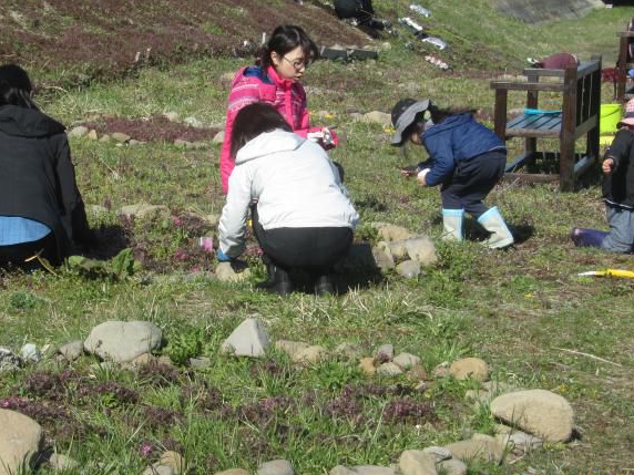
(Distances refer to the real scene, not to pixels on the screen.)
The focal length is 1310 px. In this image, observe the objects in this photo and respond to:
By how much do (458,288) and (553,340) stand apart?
1.06 meters

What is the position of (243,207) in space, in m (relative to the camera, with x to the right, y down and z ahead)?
(-0.41, -0.17, 7.35)

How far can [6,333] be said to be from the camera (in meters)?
6.60

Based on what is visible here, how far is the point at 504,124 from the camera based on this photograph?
11599 mm

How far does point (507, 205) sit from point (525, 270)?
2.20 meters

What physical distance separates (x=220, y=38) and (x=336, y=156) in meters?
8.00

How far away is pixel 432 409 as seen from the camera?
5614mm

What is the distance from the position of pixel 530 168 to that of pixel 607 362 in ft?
19.4

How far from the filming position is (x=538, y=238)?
933 cm

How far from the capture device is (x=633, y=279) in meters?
7.96

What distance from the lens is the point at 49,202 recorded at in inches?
299

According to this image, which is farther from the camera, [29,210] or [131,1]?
[131,1]

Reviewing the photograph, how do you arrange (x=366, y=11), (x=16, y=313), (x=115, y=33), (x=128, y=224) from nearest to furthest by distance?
(x=16, y=313) → (x=128, y=224) → (x=115, y=33) → (x=366, y=11)

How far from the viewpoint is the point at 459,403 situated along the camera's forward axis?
5741mm

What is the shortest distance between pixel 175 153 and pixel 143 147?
37 centimetres

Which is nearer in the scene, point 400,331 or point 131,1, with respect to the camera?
point 400,331

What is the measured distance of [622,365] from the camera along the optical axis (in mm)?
6355

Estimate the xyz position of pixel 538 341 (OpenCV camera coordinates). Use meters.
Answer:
(1.13, 0.53, 6.72)

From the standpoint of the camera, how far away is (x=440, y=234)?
9.10 metres

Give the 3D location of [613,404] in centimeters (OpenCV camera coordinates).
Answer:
(131, 74, 581)

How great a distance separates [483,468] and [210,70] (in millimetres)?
13213

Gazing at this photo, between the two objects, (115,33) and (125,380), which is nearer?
(125,380)

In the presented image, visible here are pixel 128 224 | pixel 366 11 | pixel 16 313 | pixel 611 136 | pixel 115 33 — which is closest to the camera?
pixel 16 313
